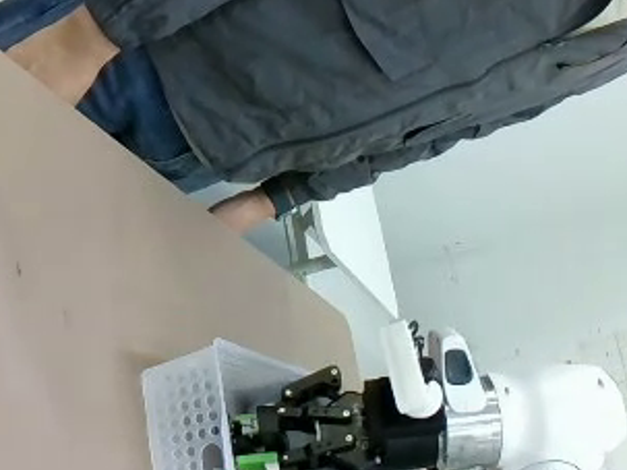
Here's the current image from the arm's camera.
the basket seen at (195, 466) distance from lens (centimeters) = 55
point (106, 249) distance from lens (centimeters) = 59
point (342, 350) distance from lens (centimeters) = 120
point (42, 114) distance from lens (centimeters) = 55
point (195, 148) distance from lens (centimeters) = 83
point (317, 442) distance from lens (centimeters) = 60
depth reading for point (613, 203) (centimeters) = 375
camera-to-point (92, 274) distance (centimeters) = 56
